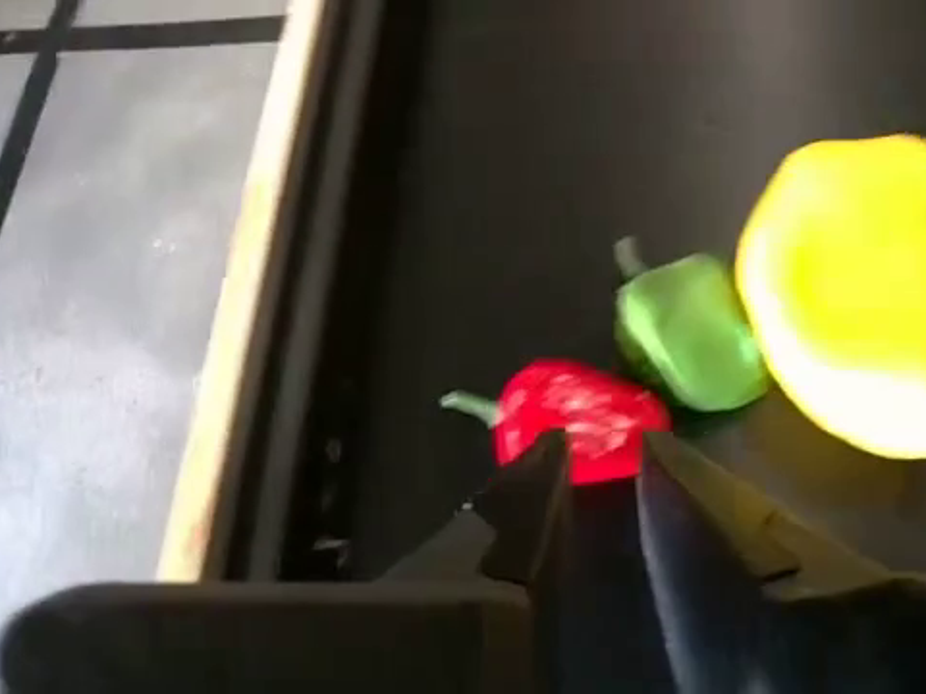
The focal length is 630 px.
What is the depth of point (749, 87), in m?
0.169
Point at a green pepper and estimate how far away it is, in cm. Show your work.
Pixel: (689, 334)
Edges: (617, 346), (737, 303)
Size in the image = √((737 − 617)² + (346 − 303)²) = 127 px
True size ≈ 2.9 cm
Distance = focal length × true size / size in the image = 630 × 2.9 / 127 = 14.4 cm
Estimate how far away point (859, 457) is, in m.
0.139
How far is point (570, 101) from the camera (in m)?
0.177
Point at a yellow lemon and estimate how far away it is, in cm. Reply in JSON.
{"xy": [907, 297], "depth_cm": 11.0}
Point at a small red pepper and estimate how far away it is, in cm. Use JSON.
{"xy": [579, 413], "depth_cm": 13.1}
